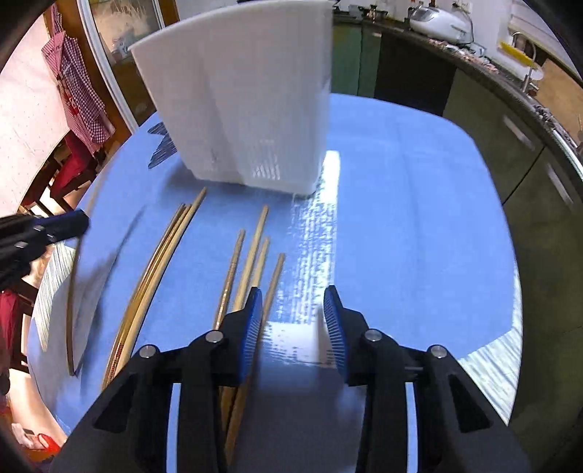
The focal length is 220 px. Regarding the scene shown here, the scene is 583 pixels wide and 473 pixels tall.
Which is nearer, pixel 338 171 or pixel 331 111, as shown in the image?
pixel 338 171

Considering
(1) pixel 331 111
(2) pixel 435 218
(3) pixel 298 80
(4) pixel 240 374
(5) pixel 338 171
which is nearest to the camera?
(4) pixel 240 374

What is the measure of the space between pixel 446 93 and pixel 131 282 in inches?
37.81

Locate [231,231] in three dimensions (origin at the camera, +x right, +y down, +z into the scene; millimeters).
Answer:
(-49, -7, 185)

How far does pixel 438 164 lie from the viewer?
21.1cm

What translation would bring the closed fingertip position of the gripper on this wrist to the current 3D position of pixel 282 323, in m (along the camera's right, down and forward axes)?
(-0.006, 0.020, 0.016)

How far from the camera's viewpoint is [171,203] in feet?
0.681

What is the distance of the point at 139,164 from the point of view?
0.256 m

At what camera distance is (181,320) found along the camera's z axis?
149mm

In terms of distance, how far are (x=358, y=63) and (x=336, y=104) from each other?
1359 mm

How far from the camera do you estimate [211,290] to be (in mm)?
160

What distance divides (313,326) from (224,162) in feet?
0.498

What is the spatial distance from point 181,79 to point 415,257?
0.718 feet

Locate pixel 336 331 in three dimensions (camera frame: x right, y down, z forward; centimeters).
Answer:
(2.1, 4.0, 9.2)

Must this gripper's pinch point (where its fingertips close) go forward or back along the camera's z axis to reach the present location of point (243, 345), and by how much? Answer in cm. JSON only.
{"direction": "back", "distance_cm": 5.4}

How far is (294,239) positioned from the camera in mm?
176

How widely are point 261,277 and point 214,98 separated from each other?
13.2cm

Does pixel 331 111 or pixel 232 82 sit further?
pixel 331 111

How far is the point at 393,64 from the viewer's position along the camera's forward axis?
30.11 inches

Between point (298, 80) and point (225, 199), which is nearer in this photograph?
point (298, 80)

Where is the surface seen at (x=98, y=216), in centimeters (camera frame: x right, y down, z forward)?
(-25.3, -3.2, 21.5)

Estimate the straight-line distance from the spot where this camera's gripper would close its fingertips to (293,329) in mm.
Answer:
27

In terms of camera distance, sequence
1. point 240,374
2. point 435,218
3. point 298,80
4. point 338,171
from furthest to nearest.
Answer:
point 338,171, point 435,218, point 298,80, point 240,374

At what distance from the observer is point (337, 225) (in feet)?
0.590

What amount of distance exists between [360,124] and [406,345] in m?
0.254

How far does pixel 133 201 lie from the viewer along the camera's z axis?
0.717ft

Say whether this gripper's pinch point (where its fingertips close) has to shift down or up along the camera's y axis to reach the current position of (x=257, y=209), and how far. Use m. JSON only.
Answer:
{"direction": "up", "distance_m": 0.064}
